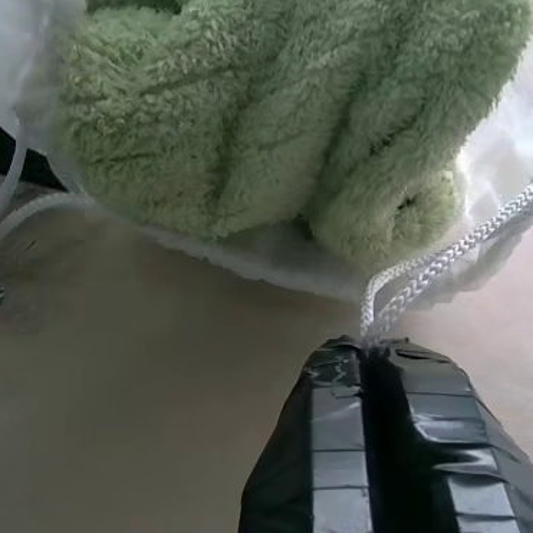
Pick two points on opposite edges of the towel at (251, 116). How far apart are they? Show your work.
Physical size ≈ 7.6 cm
Edges: (61, 116), (483, 116)
Size in pixels = 483 - 61 = 422 px
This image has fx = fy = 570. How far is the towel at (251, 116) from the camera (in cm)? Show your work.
Distance from the camera = focal length · physical size / size in pixels = 570 · 7.6 / 422 = 10.3 cm
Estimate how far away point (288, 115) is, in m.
0.104
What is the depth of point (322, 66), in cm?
9.7
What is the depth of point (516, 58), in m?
0.093
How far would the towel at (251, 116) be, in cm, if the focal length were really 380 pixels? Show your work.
Distance from the camera = focal length · physical size / size in pixels = 380 · 7.6 / 422 = 6.8 cm
